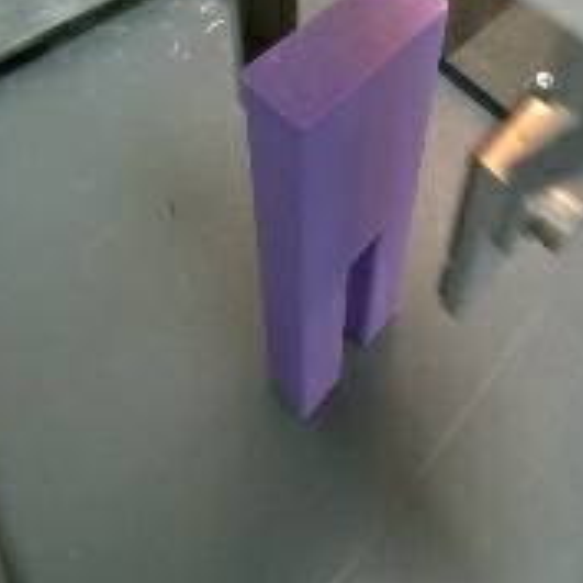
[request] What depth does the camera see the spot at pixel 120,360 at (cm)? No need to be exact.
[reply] 20
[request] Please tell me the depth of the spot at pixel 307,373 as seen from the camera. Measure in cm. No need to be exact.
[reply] 17
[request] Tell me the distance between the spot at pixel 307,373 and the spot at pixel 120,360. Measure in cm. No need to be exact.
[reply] 8
